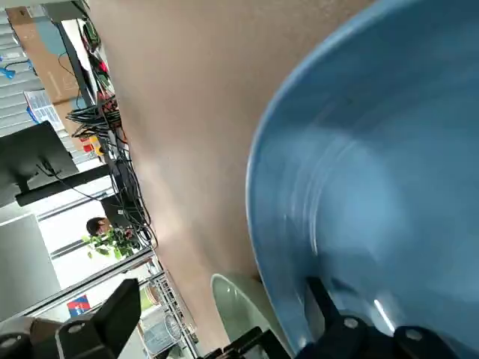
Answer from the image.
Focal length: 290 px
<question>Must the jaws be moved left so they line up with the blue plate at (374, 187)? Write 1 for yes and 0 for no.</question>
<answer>0</answer>
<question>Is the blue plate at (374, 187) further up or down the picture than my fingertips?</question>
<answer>up</answer>
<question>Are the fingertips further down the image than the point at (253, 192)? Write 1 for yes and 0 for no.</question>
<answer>1</answer>
